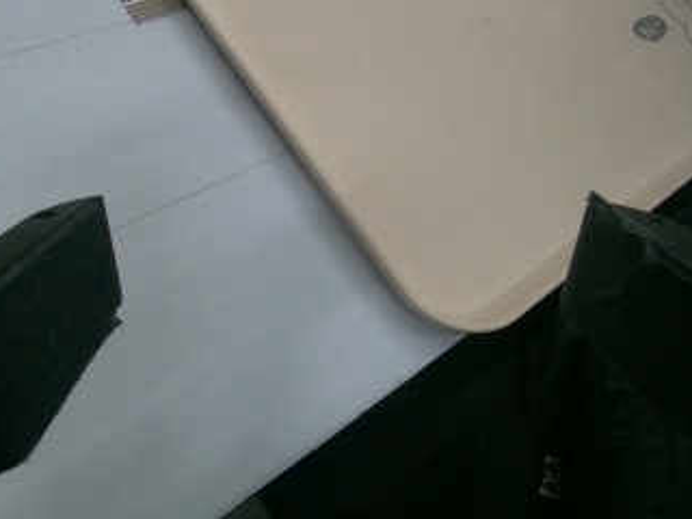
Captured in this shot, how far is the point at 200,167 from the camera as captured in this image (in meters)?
0.190

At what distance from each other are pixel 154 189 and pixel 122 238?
0.024 metres

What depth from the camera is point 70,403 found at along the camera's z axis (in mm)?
144

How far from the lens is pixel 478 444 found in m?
0.217

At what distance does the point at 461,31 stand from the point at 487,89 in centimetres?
4.0

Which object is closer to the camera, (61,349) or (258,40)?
(61,349)

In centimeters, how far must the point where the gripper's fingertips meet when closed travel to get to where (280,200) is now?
9.3

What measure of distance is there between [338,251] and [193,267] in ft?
0.192

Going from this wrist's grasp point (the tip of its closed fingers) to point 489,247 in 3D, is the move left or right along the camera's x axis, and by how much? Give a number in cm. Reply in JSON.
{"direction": "right", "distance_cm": 6.7}

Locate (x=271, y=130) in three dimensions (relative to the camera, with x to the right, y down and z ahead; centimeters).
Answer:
(-3.4, -5.7, 20.7)

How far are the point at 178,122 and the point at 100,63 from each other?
0.143 feet

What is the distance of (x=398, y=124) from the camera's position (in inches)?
8.88

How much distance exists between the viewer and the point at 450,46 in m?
0.256

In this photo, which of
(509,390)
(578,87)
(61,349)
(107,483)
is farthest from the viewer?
(578,87)

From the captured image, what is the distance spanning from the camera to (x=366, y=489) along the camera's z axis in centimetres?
17.7

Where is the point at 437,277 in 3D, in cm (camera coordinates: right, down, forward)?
(3.8, 0.8, 20.0)

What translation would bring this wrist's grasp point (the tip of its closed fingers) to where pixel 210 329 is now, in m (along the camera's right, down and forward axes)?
(-0.045, 0.030, 0.059)

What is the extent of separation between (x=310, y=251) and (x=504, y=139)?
4.77 inches

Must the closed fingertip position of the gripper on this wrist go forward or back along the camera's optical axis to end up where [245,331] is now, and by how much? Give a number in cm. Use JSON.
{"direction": "forward", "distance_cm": 6.2}

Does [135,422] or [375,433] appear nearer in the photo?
[135,422]

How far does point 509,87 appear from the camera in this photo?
25.7 centimetres

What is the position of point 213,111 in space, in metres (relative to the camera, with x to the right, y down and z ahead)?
(-0.059, -0.065, 0.202)

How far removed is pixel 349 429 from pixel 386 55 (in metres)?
0.180

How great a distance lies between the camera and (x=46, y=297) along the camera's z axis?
67 millimetres

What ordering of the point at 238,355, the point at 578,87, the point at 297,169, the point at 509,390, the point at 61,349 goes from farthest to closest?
the point at 578,87, the point at 509,390, the point at 297,169, the point at 238,355, the point at 61,349

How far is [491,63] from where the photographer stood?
260 millimetres
